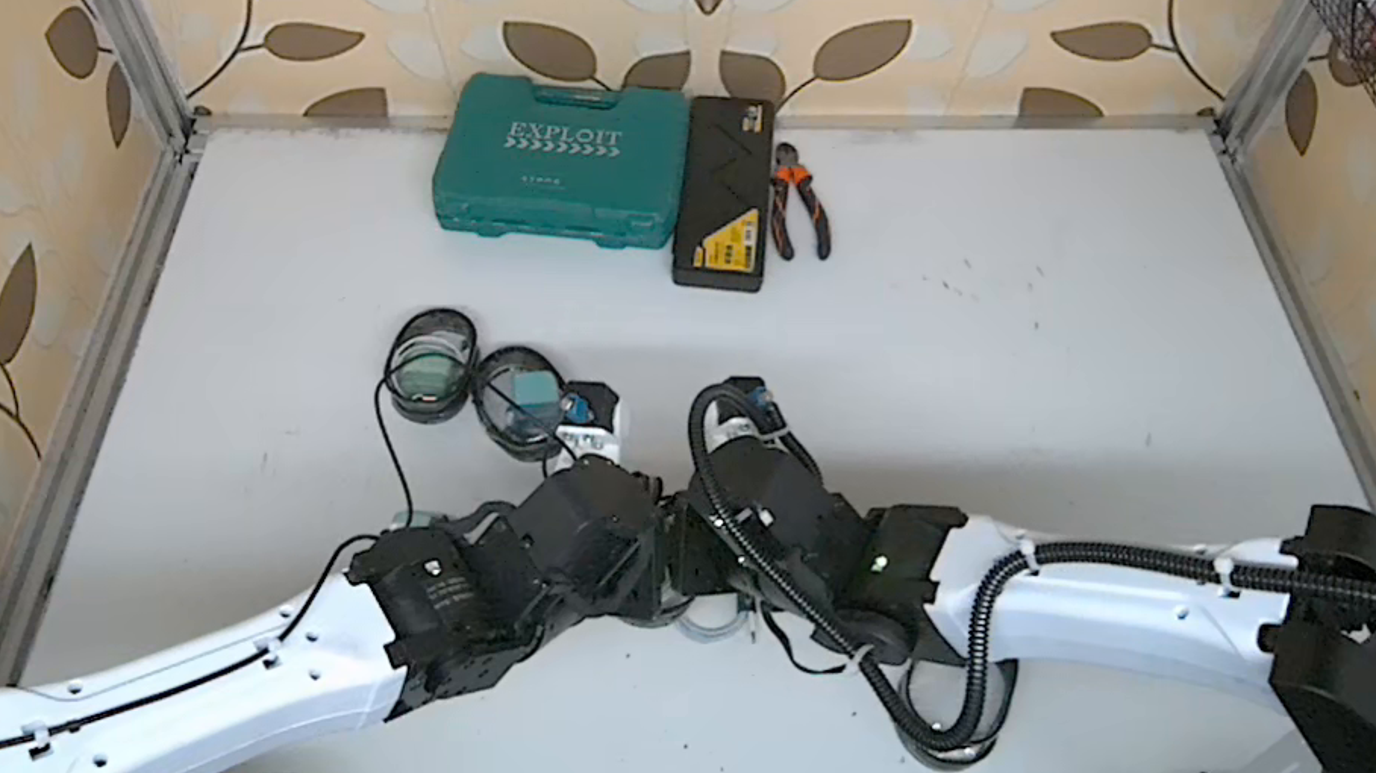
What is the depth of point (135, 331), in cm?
107.8
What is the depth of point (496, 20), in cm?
116.3
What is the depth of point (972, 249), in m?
1.120
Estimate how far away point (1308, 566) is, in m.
0.486
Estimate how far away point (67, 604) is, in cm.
91.0
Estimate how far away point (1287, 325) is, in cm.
106.7
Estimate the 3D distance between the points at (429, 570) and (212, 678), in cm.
11.9
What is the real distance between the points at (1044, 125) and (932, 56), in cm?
16.1
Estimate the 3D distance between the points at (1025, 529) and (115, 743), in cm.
44.2
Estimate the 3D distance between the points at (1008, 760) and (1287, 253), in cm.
65.9
